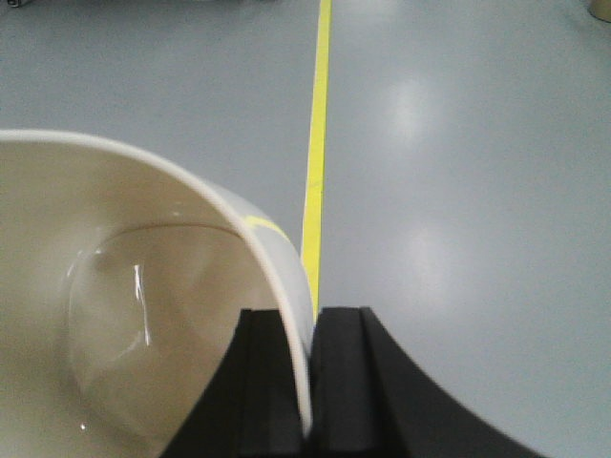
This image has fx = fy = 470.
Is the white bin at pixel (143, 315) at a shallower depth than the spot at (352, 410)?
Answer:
no
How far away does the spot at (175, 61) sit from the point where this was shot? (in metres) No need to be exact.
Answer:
2.13 m
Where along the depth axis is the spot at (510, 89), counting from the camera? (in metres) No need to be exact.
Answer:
1.84 m
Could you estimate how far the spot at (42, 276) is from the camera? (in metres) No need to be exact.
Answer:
0.18 m
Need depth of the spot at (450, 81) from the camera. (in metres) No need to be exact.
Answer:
1.91 m
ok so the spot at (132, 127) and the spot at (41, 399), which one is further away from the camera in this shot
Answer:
the spot at (132, 127)
